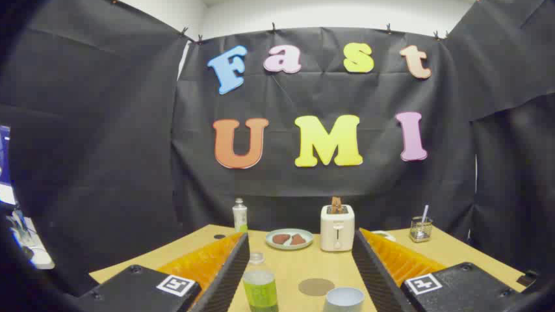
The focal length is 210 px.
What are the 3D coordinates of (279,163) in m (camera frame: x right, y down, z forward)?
(0.011, 0.045, 1.104)

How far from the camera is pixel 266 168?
111.1 centimetres

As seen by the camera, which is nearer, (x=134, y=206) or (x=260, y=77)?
(x=134, y=206)

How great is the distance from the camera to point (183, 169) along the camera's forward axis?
117.2 cm

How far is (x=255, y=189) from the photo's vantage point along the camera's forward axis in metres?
1.10

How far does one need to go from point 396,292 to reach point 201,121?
4.241ft

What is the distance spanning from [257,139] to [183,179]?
52.9 centimetres

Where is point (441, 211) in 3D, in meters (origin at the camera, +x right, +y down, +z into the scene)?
(0.922, 0.385, 0.885)

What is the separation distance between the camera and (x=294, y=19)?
4.323ft

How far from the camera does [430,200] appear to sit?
914mm

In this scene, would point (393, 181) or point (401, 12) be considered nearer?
point (393, 181)

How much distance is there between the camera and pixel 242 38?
1292mm

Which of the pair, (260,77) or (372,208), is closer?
(372,208)

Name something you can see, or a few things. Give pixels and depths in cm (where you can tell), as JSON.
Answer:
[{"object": "juice bottle", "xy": [260, 287], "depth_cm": 29.9}, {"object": "coaster", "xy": [315, 285], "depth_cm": 45.8}, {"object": "plate", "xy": [289, 238], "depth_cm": 82.7}, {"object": "toaster", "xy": [336, 227], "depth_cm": 69.0}, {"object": "small glass jar", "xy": [420, 229]}, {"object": "cup", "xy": [344, 305]}]

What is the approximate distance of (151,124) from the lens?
40.14 inches

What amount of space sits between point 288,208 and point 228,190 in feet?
1.14

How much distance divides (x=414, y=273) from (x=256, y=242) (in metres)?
0.86

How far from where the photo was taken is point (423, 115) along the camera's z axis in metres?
0.98
